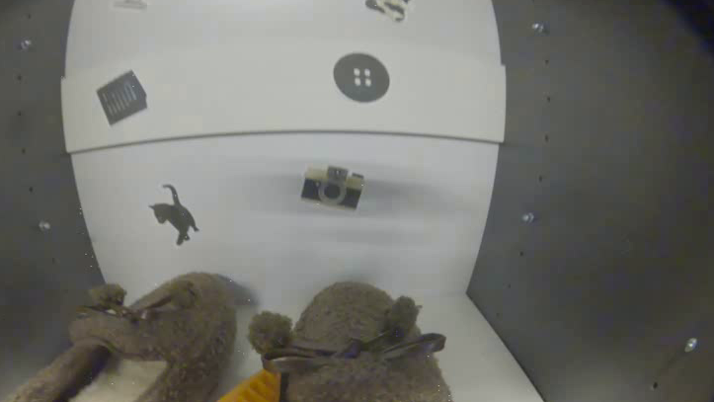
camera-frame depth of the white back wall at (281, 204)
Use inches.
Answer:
9 inches
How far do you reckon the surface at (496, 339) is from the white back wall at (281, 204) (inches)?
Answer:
9 inches
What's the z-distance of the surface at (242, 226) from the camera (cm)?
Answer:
24 centimetres
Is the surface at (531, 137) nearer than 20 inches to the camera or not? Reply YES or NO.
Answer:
YES
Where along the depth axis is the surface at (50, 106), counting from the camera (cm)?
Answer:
16 centimetres
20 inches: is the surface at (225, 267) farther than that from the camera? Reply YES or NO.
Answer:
NO
